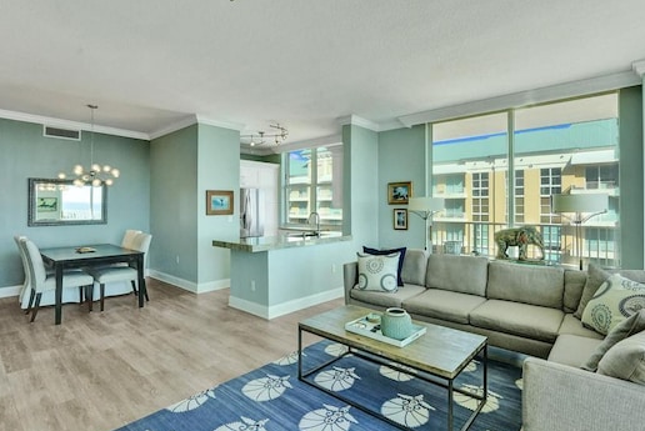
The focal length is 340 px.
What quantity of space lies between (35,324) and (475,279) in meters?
4.89

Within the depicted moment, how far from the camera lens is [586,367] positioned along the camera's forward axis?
60.7 inches

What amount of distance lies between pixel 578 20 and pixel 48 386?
4.82m

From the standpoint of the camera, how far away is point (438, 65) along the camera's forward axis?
336cm

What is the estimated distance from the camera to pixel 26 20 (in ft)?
8.30

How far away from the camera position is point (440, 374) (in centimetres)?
191

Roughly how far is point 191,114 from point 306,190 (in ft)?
11.6

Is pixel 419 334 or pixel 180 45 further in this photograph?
pixel 180 45

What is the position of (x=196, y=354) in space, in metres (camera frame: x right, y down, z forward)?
(-1.14, 1.26, 3.21)

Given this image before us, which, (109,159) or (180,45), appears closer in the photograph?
(180,45)

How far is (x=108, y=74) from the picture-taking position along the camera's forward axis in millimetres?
3563

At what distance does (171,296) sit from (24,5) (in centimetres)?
391

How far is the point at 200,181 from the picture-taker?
17.7ft

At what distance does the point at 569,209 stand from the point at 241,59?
339 cm

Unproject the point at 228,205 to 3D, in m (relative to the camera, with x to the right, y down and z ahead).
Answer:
(-1.58, -0.18, 5.84)

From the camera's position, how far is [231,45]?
9.66ft

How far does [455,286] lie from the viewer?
361 centimetres

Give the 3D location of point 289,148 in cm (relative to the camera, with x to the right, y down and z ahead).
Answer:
(-75, -156, 787)

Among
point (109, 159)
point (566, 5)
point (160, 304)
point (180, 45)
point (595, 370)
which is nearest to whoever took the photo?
point (595, 370)

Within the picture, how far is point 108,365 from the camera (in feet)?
9.80

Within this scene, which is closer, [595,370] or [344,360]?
[595,370]

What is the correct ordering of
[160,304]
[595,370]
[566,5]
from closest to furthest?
[595,370] → [566,5] → [160,304]

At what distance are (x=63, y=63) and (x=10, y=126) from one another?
289cm
